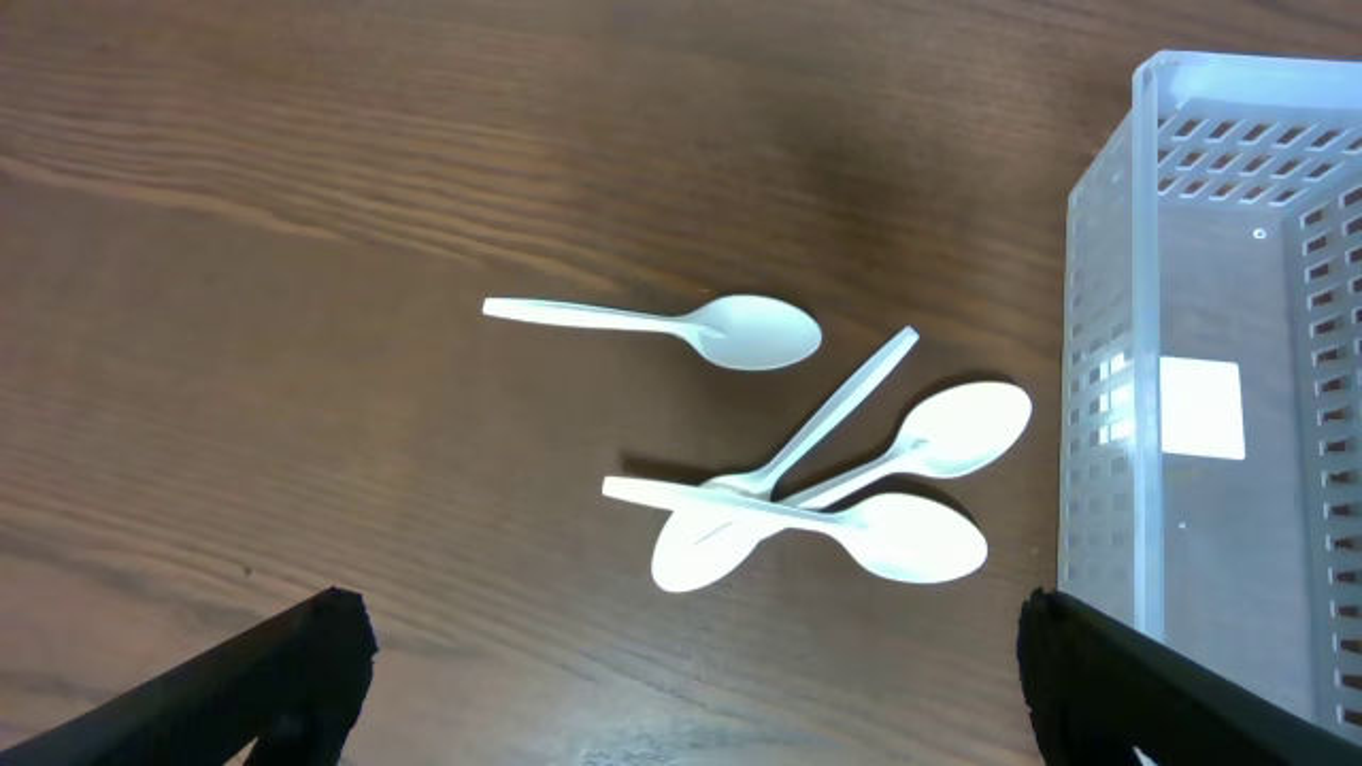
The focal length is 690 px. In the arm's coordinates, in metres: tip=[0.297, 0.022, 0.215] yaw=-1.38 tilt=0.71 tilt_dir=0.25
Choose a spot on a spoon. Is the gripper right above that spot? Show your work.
Spoon: pixel (916, 543)
Where the gripper would land: (708, 585)
Gap right in the image: about 0.091 m
Gap up in the image: about 0.019 m
Image right, in the arm's axes = (cos(yaw), sin(yaw)) = (cos(-1.38), sin(-1.38)) = (0.190, -0.982)
Image up, in the arm's axes = (-sin(yaw), cos(yaw)) = (0.982, 0.190)
Move = gap right * image right + gap up * image up = 0.091 * (0.190, -0.982) + 0.019 * (0.982, 0.190) = (0.036, -0.086) m
Target = tip + move = (0.297, 0.022) + (0.036, -0.086) = (0.333, -0.064) m
Distance to move = sqrt(0.036^2 + (-0.086)^2) = 0.093 m
Lined up (within 0.02 m)? 0.093 >= 0.02, so no
